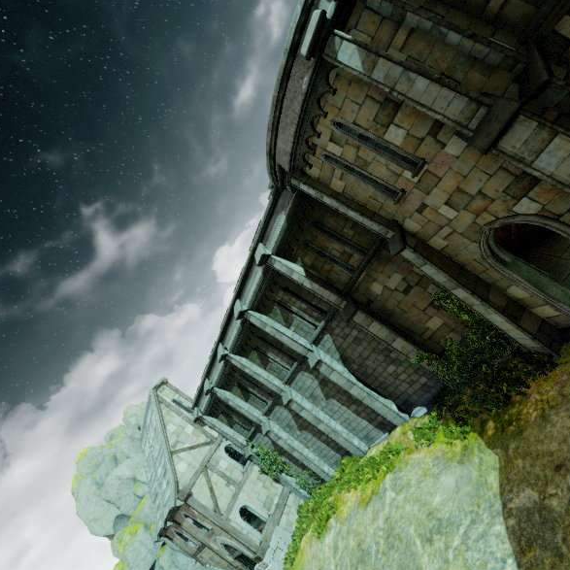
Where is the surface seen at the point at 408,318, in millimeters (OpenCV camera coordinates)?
(5044, 1361, 12626)

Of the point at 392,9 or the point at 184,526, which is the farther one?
the point at 184,526

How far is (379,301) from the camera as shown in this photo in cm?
1291

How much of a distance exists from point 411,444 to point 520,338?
652 cm

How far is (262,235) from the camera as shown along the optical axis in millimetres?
13567

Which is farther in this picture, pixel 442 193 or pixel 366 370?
pixel 366 370

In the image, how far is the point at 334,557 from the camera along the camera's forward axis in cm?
1372

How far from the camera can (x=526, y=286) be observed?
8348 millimetres

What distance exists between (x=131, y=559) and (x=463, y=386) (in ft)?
106

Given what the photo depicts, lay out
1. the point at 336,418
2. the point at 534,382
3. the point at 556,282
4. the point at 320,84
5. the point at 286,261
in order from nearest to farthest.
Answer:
1. the point at 320,84
2. the point at 556,282
3. the point at 534,382
4. the point at 286,261
5. the point at 336,418

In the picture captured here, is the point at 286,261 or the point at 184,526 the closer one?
the point at 286,261

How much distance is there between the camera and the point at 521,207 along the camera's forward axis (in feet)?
23.4

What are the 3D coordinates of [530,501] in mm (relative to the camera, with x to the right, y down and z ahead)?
(5700, 5000, 7237)

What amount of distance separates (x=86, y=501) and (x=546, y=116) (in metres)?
44.7

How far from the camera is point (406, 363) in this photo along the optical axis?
13.5 metres

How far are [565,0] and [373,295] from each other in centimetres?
950

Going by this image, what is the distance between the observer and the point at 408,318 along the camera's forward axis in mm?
12609

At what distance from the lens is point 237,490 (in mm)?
20439

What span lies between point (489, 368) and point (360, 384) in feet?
18.2

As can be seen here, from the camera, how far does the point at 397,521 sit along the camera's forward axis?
422 inches

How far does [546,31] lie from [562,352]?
26.1 ft

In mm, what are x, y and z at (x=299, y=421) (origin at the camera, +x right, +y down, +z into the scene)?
(893, 8092, 18653)

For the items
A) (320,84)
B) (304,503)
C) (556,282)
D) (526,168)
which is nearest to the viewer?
(526,168)
